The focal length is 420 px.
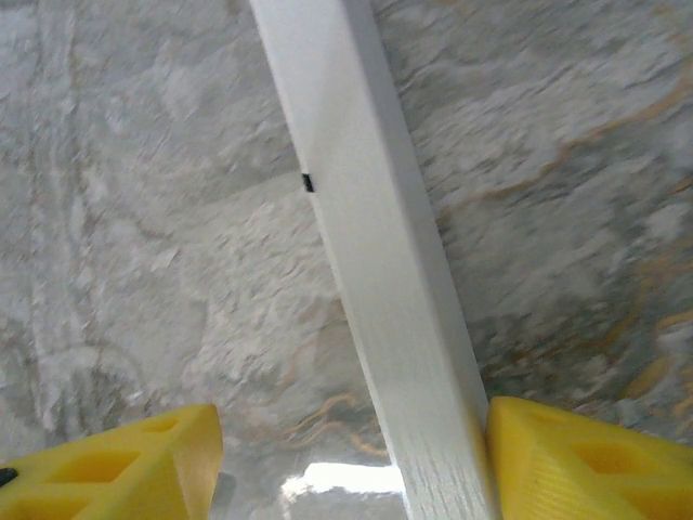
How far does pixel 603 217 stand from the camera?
0.093 m

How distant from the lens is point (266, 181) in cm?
12.5

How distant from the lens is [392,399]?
96 millimetres

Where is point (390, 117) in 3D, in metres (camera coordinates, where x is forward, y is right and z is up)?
(0.096, 0.010, 0.033)

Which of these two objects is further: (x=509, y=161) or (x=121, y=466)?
(x=509, y=161)

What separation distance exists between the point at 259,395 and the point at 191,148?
8.3cm

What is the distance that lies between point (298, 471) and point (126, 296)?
88 mm

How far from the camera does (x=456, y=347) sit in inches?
3.79

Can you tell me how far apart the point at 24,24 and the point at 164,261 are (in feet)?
0.342

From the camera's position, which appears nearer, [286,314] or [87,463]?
[87,463]

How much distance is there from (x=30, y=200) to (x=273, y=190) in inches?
4.54

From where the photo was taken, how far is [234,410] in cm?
14.3

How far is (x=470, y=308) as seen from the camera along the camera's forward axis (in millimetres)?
107

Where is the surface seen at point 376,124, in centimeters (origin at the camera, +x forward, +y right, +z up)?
(9.0, 0.6, 2.9)

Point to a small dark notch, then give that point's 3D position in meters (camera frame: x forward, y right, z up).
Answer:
(309, 183), at (0.098, -0.009, 0.018)

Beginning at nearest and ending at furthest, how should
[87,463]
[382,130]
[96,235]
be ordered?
[87,463] < [382,130] < [96,235]

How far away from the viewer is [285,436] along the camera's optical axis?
0.136 metres

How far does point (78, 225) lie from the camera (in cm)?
16.0
